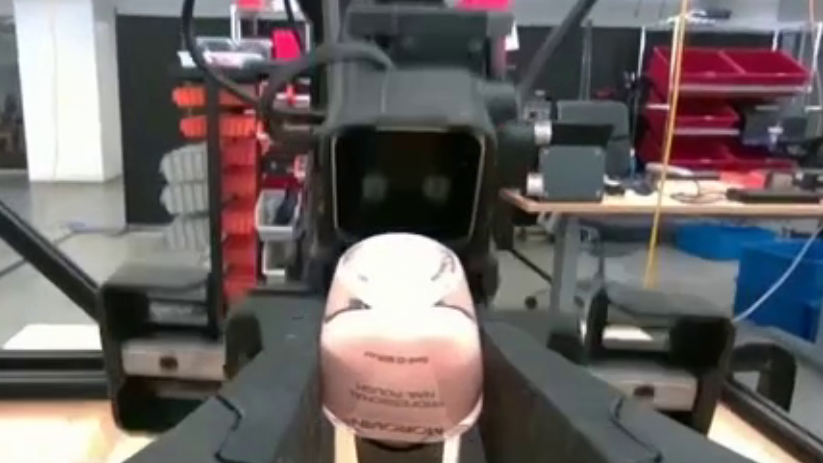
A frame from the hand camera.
### Compute the distance from the fingertips to the nail polish bottle at (402,360). Use millimetres.
21 millimeters.

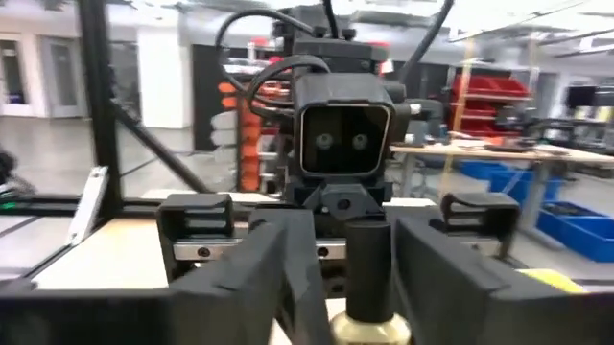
### Compute the distance from the fingertips to the cap at (369,268). Use millimetres.
18 millimeters.

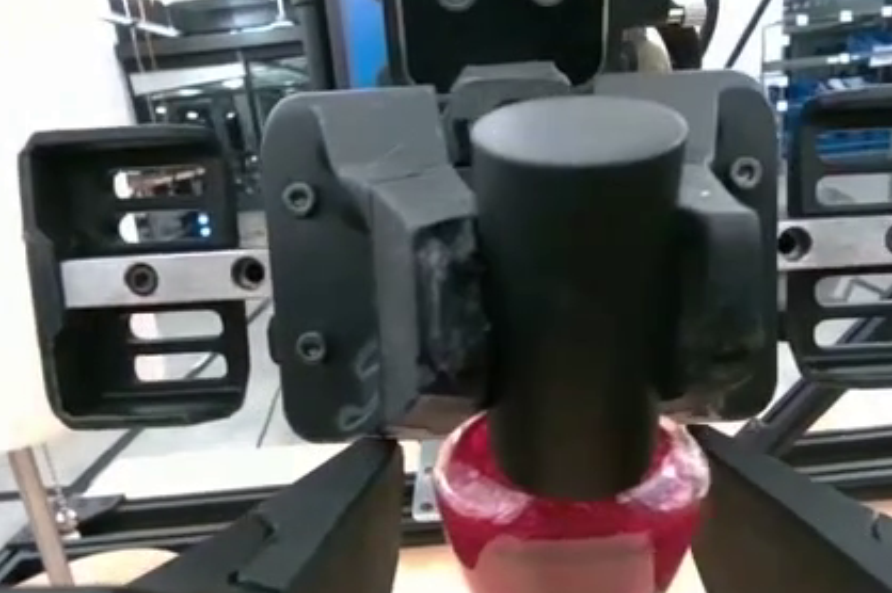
### Compute the distance from the fingertips to the red nail polish bottle. Use millimetres.
47 millimeters.

